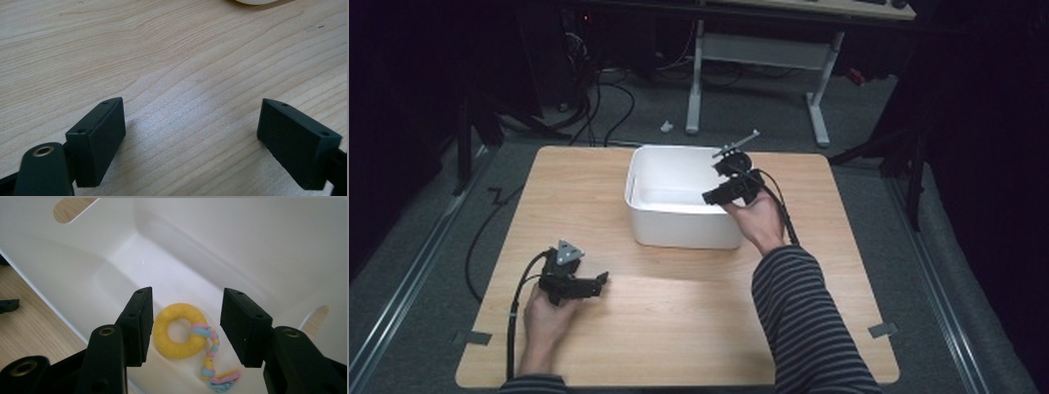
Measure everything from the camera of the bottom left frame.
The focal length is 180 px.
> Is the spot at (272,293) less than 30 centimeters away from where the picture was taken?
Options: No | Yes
Yes
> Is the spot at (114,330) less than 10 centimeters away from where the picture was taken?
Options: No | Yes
Yes
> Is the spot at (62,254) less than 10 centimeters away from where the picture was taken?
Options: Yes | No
No
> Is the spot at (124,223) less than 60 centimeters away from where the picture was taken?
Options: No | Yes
Yes
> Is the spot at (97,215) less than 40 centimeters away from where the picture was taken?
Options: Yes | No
Yes
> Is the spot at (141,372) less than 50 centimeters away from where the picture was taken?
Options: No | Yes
Yes
